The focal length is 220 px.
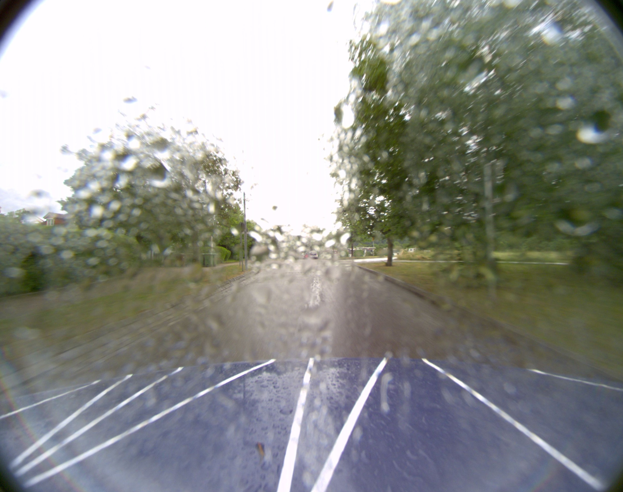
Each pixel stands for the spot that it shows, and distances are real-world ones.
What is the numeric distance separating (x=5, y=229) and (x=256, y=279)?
8.33 meters

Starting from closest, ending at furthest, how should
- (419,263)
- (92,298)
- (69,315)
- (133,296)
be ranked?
(69,315) < (133,296) < (92,298) < (419,263)

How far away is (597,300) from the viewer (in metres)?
5.59

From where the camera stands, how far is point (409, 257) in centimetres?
2123

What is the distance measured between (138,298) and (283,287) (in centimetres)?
460

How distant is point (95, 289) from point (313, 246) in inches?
1805

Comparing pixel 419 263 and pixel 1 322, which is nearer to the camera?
pixel 1 322

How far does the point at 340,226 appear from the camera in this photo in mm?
32260

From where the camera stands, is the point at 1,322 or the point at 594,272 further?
the point at 594,272

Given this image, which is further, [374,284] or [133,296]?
[374,284]

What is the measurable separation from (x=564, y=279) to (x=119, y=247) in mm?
19133

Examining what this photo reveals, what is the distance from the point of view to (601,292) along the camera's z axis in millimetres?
6627

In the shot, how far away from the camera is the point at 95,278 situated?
9258 millimetres

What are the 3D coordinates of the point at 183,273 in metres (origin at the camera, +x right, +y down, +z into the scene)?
(-7.75, 1.50, 13.07)

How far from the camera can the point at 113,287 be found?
29.0 ft

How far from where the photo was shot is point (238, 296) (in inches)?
299

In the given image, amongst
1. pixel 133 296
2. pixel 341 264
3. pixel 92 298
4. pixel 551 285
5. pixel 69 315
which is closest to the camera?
pixel 69 315

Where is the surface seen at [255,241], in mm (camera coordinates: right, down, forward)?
(-10339, -1282, 39367)

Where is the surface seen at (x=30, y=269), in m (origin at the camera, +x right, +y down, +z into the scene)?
(-9.09, 0.68, 7.05)

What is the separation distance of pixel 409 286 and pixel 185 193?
26.7 ft

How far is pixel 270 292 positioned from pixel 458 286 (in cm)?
653

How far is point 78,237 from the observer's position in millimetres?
8700

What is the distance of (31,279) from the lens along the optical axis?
7071mm
